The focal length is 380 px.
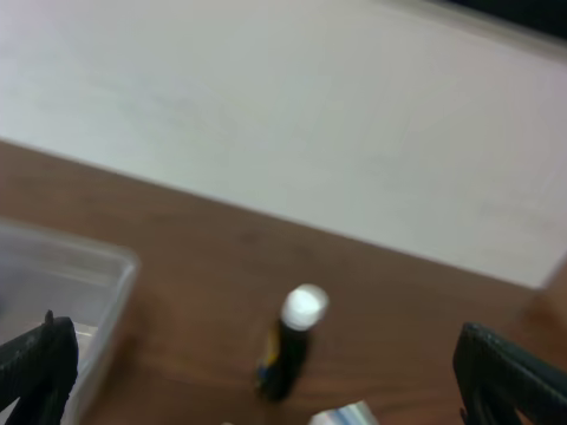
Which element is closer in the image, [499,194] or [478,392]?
[478,392]

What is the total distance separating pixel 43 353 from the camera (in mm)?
78

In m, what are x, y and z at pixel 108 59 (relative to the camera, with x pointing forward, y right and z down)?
(0.529, -0.249, -0.217)

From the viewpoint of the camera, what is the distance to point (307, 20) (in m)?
0.511

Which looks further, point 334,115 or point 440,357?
point 334,115

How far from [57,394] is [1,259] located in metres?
0.298

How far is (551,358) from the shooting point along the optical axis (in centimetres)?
55.6

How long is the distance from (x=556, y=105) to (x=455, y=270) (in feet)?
0.985

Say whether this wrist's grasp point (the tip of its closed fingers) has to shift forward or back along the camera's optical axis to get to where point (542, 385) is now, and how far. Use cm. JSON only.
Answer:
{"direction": "back", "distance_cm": 2.6}

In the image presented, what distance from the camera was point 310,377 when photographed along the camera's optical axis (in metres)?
0.403

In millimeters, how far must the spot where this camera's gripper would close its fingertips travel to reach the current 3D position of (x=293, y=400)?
315

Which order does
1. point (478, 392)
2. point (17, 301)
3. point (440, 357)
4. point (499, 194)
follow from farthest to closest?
point (499, 194)
point (440, 357)
point (17, 301)
point (478, 392)

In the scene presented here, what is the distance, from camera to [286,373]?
0.343 metres

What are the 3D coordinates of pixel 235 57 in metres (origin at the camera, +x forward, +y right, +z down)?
(0.531, -0.067, -0.217)

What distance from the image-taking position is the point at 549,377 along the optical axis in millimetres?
69

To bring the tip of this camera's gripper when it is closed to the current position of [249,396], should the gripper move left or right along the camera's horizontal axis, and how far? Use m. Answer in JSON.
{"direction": "left", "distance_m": 0.027}

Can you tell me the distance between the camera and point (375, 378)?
1.406 ft

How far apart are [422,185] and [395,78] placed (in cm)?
17.9

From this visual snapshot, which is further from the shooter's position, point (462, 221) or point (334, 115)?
point (462, 221)

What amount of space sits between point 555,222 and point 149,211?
666 millimetres

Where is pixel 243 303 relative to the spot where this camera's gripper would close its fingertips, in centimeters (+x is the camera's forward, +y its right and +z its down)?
(37.1, -4.4, 7.7)

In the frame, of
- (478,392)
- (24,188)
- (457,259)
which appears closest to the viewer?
(478,392)

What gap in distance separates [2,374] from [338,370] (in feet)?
1.308

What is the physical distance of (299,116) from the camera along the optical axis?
57.2cm

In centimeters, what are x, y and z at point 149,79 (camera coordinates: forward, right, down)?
(54.3, -19.4, -19.2)

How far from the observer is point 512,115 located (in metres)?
0.576

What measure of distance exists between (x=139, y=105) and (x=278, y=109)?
20.7 centimetres
